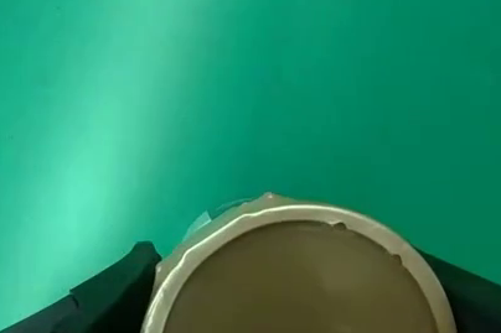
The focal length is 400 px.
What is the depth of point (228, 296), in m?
0.076
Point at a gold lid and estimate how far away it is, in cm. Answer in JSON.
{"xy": [299, 323], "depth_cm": 7.7}
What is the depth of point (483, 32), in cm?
23.3
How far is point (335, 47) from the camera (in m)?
0.213
